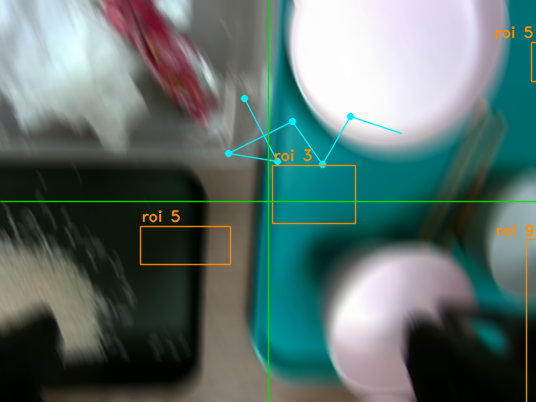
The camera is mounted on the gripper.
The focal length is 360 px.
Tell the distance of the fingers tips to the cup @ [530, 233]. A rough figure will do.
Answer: ~389 mm
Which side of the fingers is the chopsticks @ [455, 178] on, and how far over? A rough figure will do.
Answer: Right by 206 mm
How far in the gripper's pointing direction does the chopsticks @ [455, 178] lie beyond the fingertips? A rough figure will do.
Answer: ~242 mm
